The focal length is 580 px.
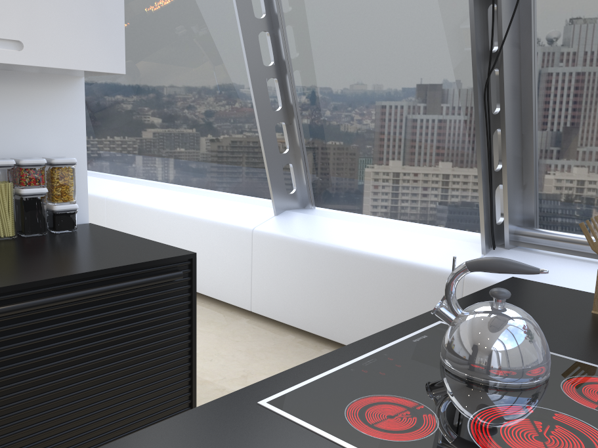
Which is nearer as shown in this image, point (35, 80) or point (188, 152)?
point (35, 80)

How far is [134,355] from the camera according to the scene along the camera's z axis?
6.72ft

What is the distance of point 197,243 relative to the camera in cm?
434

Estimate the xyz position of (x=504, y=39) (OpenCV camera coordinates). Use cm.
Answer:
(92, -83, 261)

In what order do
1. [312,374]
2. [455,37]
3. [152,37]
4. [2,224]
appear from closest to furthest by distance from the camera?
[312,374], [2,224], [455,37], [152,37]

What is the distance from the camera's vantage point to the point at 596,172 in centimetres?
278

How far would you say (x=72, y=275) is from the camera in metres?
1.82

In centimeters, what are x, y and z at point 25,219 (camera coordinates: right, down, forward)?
(-110, -2, 234)

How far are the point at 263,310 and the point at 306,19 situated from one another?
190 centimetres

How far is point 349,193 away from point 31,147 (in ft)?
6.80

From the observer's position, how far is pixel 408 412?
1013 millimetres

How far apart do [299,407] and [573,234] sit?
2296 millimetres

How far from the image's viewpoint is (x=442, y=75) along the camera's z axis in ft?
10.3

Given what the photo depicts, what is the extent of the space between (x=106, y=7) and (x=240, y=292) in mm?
2249

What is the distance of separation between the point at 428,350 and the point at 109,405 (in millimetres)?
1229

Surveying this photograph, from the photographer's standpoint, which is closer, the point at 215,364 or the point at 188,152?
the point at 215,364

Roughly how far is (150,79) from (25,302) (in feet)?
11.8

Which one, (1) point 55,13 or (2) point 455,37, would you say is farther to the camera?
(2) point 455,37

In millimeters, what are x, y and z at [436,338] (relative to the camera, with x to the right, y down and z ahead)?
(322, 269, 1367)

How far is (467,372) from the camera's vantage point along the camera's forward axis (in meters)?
1.16

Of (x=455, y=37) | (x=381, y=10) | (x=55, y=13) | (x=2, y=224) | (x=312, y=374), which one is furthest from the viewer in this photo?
(x=381, y=10)

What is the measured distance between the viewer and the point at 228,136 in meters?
4.55

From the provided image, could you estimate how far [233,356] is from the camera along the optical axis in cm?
337
